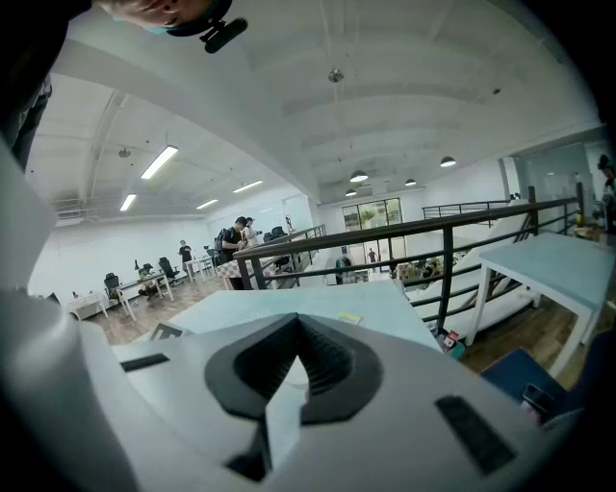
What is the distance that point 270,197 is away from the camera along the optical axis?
5088 millimetres

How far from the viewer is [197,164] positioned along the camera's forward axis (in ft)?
10.390

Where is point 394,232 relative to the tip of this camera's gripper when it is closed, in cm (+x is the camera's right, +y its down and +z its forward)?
(55.6, -13.2, 66.4)

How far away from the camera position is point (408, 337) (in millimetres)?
310

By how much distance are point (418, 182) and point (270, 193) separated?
6163 mm

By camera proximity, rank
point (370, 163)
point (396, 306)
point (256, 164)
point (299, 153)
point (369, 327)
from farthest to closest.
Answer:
point (370, 163) > point (256, 164) > point (299, 153) > point (396, 306) > point (369, 327)

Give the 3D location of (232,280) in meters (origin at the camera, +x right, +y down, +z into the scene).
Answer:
(-1.067, 0.542, 2.123)

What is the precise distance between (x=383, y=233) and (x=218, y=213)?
617.9cm

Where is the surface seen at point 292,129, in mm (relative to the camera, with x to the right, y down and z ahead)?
(-203, -2715, 2860)

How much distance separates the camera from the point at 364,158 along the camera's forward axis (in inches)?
177.32

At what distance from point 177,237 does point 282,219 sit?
3992mm

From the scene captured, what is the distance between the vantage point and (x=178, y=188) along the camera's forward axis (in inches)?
152.62

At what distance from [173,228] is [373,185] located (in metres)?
7.923

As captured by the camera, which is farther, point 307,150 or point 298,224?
point 298,224

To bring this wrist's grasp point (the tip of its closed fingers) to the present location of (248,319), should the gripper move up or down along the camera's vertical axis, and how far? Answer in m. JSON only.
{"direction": "down", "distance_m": 0.276}

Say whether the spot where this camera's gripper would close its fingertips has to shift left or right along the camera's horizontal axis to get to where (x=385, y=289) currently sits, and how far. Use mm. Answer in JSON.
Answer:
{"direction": "right", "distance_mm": 394}

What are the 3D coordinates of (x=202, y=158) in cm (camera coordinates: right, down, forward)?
(-252.4, -225.5, 299.3)

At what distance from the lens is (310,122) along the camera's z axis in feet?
8.955

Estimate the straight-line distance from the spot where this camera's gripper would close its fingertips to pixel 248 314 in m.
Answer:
0.637

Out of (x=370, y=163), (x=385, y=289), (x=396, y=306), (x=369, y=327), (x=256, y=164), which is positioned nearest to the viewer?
(x=369, y=327)

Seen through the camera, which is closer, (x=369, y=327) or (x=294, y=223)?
(x=369, y=327)

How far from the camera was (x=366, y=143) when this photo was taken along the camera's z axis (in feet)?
12.129

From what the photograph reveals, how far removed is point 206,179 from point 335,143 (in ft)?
13.628

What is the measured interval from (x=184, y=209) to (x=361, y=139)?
661.2cm

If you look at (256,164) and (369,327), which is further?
(256,164)

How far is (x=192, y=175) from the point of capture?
11.584 ft

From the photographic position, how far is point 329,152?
4049mm
